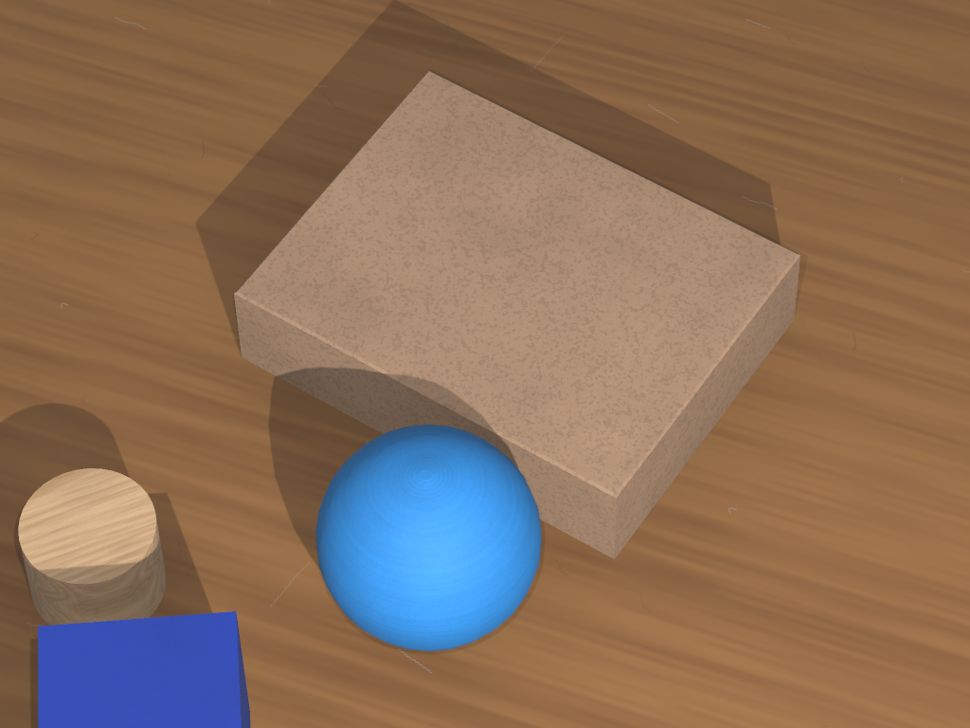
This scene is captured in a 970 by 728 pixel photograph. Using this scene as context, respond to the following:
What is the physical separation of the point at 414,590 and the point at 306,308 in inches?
4.65

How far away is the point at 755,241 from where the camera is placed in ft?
3.526

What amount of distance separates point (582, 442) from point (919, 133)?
0.191 meters

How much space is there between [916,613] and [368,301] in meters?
0.193

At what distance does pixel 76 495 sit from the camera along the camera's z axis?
1027 mm

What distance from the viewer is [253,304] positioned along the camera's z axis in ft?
3.492

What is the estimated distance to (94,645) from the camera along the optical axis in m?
0.968

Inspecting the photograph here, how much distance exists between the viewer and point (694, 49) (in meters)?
1.168

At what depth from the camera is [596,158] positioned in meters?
1.095

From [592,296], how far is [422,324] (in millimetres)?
53

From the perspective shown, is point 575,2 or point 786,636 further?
point 575,2

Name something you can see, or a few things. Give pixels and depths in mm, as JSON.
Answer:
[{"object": "box", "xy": [520, 305], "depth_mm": 1061}, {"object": "ball", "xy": [428, 537], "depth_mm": 981}]

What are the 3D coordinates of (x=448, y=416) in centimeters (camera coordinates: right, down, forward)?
(-1.1, 1.6, 104.4)

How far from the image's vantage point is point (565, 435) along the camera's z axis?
103.3cm

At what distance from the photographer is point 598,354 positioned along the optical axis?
3.445 feet

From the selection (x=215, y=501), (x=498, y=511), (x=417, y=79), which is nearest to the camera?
(x=498, y=511)

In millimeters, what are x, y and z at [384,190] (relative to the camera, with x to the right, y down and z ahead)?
(-32, -55, 1089)

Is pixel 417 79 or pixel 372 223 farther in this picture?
pixel 417 79
